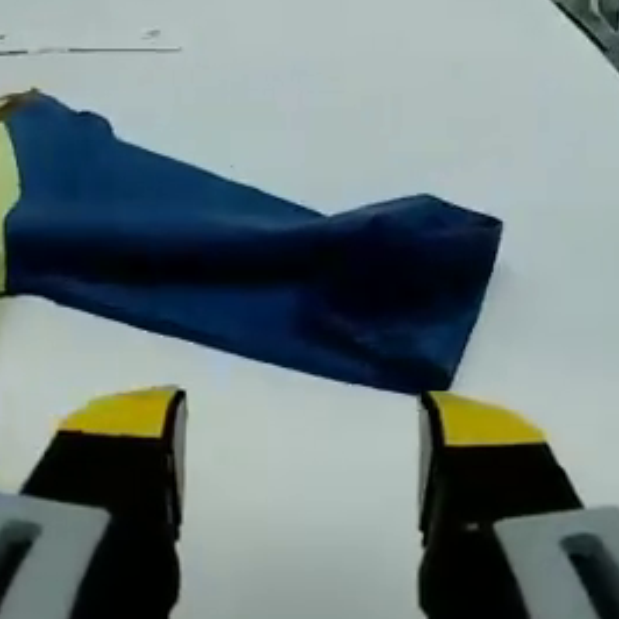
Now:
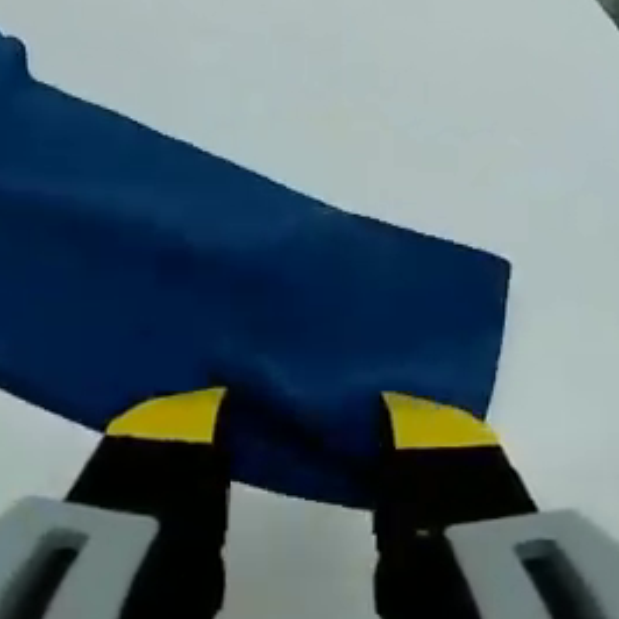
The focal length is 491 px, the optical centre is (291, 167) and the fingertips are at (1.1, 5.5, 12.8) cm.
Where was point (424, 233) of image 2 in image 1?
[440, 200]
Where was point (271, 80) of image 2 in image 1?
[297, 112]
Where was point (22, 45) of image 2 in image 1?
[100, 117]
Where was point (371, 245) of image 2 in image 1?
[399, 221]
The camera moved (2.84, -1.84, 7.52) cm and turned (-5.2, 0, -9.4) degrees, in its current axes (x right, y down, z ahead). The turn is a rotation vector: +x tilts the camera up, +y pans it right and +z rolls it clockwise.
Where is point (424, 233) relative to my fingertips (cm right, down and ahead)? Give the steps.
In image 1: (440, 200)
Lens distortion: small
Corrected for the turn = (440, 200) rotated by (5.2, 0, 9.4) degrees = (436, 179)
Disparity in y = 179 - 233 = -54 px
Pixels from centre = 179 - 167 = 12 px
Depth = (focal length * move down - pixels from centre * move ahead) / disparity = (491 * (-1.84) - 12 * 7.52) / (-54) = (-903.44 - 90.24) / (-54) = -993.68 / (-54) = 18.4 cm
Right of the camera: about 5.1 cm
Down from the camera: about 2.6 cm
Offset = (right, down, depth) - fingertips = (5.1, 2.6, 18.4) - (1.1, 5.5, 12.8) = (4.0, -2.9, 5.6) cm
Would closing now pinch that exact spot? no
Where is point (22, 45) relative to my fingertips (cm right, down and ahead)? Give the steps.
In image 1: (100, 117)
Lens distortion: too large to triangulate
Estimated depth: about 25.2 cm
Right of the camera: about -15.9 cm
Down from the camera: about -7.2 cm
Offset = (right, down, depth) - fingertips = (-15.9, -7.2, 25.2) - (1.1, 5.5, 12.8) = (-17.0, -12.7, 12.4) cm
Would closing now pinch that exact spot? no
